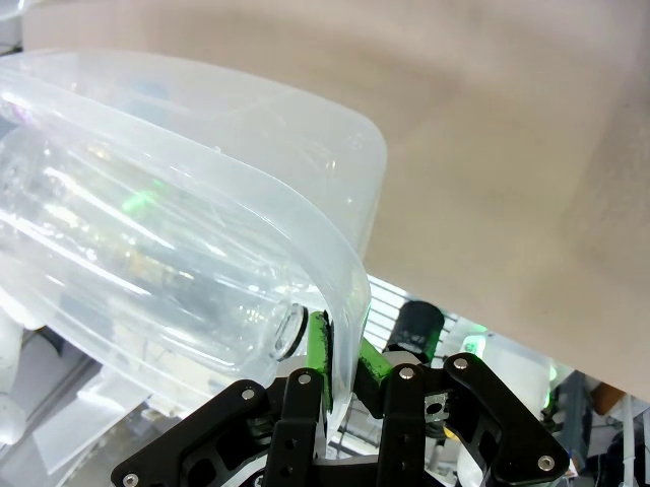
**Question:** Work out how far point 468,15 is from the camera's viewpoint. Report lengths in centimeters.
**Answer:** Close to 23.0 centimeters.

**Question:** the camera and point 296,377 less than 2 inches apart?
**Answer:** no

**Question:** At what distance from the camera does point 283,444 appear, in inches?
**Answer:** 3.1 inches.

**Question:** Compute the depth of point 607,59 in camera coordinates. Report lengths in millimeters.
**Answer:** Maybe 195 millimeters.

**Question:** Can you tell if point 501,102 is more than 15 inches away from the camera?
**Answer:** no

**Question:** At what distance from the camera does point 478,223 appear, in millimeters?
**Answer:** 321 millimeters.

